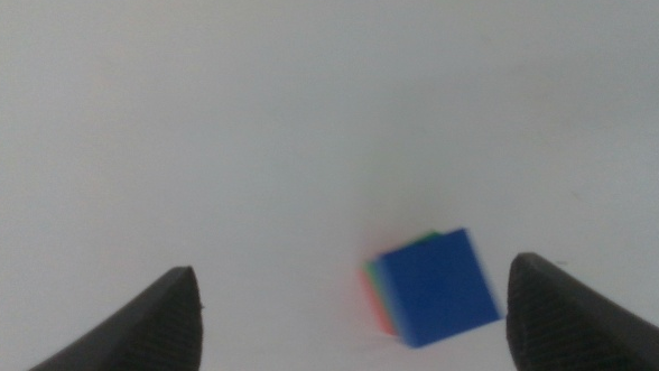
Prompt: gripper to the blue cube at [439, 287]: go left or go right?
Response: right

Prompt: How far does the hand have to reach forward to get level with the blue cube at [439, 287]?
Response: 12.9 cm

